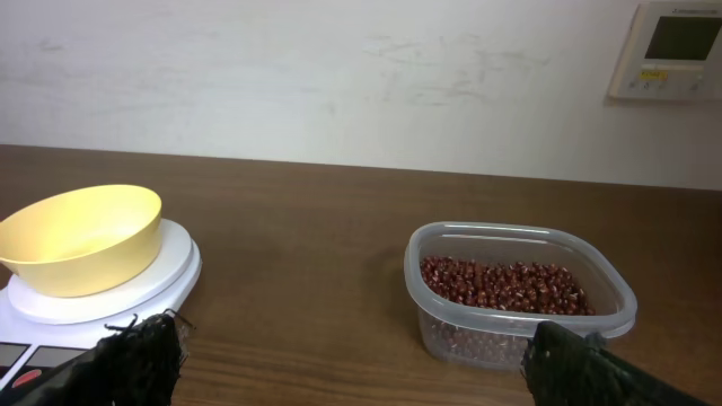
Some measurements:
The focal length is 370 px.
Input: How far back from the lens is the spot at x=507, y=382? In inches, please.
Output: 11 inches
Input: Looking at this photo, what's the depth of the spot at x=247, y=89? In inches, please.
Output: 23 inches
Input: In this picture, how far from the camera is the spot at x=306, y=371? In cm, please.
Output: 28 centimeters
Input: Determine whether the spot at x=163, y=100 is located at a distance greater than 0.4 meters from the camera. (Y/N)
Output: Y
